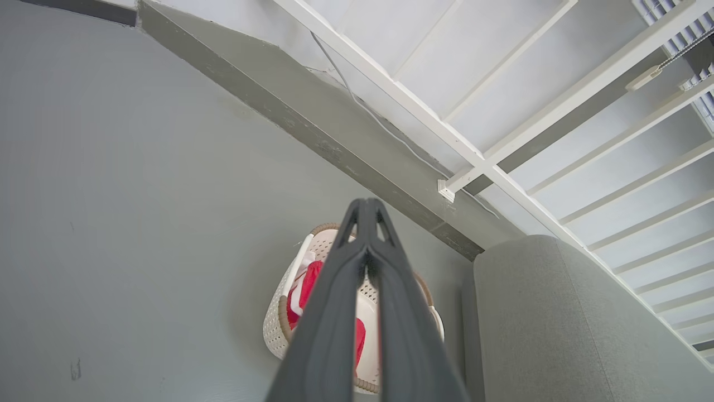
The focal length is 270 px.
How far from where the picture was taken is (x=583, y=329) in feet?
1.549

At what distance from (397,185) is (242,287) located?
20.13 inches

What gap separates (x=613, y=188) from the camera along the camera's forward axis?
95.5 cm

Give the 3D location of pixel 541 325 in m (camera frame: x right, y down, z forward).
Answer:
(0.357, 0.258, 0.514)

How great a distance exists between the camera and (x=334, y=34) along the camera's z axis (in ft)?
2.345

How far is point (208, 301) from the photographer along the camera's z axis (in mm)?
439

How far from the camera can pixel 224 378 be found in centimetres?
39.3

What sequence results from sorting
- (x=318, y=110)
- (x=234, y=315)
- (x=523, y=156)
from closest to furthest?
(x=234, y=315) → (x=318, y=110) → (x=523, y=156)

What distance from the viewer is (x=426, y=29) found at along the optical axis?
73.6 centimetres

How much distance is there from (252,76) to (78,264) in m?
0.543

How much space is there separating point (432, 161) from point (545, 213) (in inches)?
16.96

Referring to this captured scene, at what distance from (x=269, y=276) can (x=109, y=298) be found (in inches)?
9.34

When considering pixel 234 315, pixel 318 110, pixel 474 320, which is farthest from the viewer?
pixel 318 110

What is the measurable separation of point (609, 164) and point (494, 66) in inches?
23.63

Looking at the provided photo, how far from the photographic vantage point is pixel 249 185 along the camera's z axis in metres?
0.610

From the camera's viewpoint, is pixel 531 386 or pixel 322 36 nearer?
pixel 531 386

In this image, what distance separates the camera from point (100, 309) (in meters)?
0.352

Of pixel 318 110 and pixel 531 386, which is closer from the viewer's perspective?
pixel 531 386

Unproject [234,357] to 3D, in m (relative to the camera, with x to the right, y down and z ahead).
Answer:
(-0.189, 0.257, 0.415)

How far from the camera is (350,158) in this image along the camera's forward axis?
0.793 m

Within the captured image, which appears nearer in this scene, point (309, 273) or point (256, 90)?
point (309, 273)

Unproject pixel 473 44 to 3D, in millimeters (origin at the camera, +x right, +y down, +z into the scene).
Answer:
(324, -411, 752)

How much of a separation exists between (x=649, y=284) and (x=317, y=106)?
1.451m
